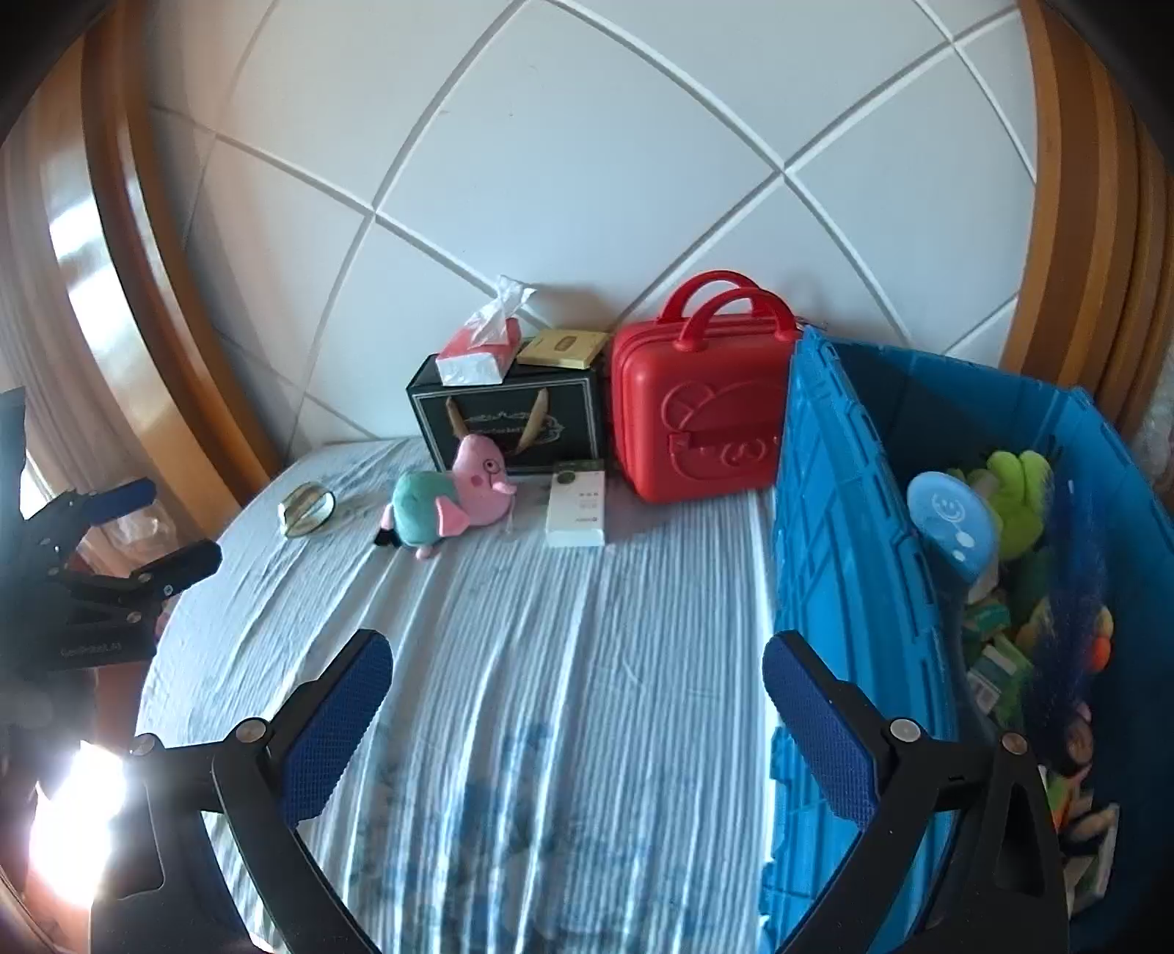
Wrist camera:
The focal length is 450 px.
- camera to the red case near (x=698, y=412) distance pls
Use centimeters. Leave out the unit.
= 51.1
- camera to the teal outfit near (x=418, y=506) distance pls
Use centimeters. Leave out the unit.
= 59.1
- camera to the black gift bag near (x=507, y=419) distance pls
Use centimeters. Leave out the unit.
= 64.0
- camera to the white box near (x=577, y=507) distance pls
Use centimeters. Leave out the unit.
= 61.0
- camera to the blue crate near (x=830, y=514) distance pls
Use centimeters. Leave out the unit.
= 26.0
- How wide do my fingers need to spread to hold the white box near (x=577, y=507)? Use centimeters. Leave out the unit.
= 7.8
